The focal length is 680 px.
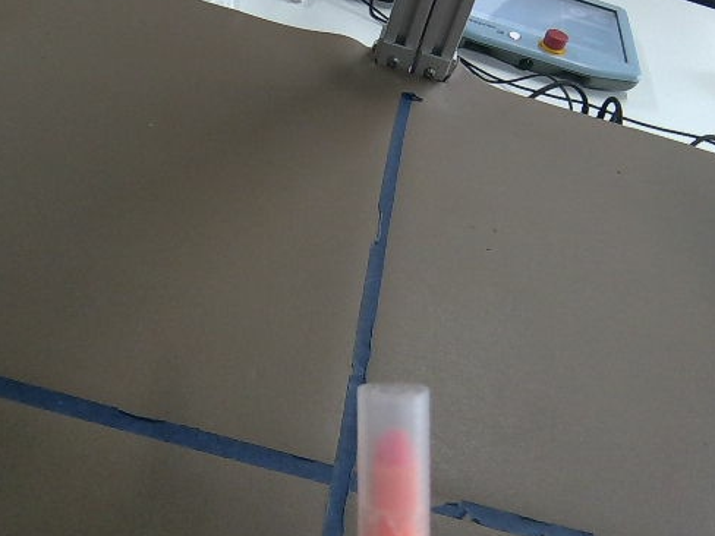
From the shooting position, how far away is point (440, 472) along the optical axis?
1.116ft

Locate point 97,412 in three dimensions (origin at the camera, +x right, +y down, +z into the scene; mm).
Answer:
(-120, 67, 316)

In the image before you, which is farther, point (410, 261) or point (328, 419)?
point (410, 261)

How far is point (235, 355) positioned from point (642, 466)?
0.23 meters

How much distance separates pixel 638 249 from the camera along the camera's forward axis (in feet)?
1.65

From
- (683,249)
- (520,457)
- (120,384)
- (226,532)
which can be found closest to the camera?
(226,532)

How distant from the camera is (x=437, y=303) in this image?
0.42 m

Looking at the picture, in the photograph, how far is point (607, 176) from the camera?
0.56 meters

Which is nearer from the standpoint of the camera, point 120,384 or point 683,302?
point 120,384

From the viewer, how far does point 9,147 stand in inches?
16.40

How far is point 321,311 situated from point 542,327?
0.458 feet

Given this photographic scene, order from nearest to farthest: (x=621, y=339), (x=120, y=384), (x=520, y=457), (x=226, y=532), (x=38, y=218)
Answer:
(x=226, y=532)
(x=120, y=384)
(x=520, y=457)
(x=38, y=218)
(x=621, y=339)

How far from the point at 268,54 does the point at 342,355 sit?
0.978 ft

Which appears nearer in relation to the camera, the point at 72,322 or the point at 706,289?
the point at 72,322

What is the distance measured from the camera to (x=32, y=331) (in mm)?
336

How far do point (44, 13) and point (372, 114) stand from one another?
26.8cm

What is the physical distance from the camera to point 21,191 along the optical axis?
0.40 metres

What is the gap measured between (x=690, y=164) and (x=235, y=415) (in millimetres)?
472

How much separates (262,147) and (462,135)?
16.8 cm

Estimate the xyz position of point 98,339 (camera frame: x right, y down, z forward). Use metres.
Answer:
(-0.130, 0.036, 0.342)

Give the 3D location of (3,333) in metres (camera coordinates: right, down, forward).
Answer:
(-0.173, 0.032, 0.332)

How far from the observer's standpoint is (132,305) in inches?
14.23

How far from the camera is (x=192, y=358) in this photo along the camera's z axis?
349 millimetres
